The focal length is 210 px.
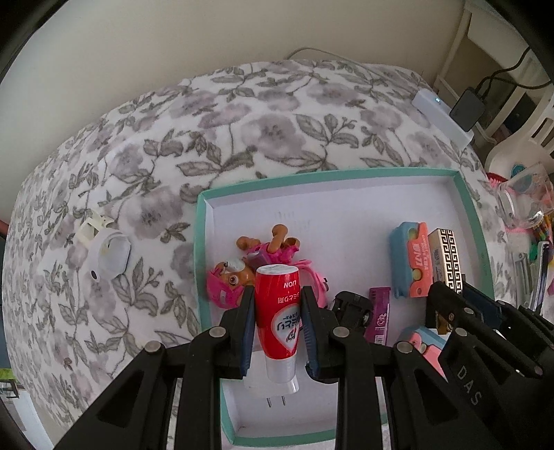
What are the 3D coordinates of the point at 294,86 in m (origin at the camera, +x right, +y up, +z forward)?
(0.027, 0.227, 0.260)

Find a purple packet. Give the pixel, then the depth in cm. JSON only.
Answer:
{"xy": [379, 318], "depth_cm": 15.6}

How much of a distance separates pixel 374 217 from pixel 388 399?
17.0 cm

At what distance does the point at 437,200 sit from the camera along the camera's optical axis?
0.196 m

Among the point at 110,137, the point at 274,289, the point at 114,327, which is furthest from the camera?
the point at 110,137

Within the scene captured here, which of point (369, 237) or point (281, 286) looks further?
point (369, 237)

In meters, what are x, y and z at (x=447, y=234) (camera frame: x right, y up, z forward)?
(0.138, 0.003, 0.130)

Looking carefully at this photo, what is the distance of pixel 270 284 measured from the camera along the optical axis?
0.105 m

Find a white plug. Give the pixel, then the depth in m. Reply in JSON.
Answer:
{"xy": [262, 384], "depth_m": 0.132}

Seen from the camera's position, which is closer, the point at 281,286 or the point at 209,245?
the point at 281,286

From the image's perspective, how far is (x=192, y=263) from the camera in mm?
194

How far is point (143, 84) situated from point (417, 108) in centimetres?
52.2

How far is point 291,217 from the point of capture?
0.198 metres

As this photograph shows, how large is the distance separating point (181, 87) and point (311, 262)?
36.7cm

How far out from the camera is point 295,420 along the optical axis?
143 millimetres

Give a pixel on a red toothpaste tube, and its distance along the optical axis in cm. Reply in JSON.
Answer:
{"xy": [280, 311], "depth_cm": 10.4}

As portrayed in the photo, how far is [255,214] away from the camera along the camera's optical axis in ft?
0.659

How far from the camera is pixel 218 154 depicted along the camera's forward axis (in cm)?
22.8

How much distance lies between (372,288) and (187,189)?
0.201 meters

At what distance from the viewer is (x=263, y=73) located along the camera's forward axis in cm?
27.6

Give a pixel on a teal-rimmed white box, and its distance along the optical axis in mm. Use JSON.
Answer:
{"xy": [204, 249], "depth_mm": 178}
